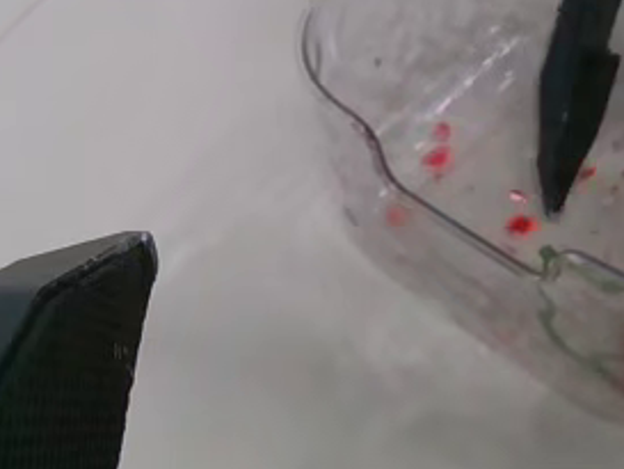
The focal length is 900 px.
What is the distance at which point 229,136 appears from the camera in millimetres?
320

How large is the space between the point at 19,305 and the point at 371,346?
0.193 meters

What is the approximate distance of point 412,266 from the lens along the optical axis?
27.4cm

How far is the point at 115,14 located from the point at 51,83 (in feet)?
0.141

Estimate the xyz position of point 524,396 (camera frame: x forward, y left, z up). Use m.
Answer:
(0.244, -0.058, -0.044)

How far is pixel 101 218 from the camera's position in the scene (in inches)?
12.03

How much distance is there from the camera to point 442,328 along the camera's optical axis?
260mm

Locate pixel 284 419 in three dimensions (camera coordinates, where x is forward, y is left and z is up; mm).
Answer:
(251, 7, -50)

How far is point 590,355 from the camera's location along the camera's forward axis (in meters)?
0.233

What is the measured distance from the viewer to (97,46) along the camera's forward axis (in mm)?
363

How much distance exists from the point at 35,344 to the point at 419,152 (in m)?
0.241

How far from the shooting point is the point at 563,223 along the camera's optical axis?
0.277m

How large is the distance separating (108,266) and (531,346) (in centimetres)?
18.4

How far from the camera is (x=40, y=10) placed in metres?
0.384

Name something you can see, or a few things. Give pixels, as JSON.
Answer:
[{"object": "clear plastic bowl", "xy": [314, 56]}]
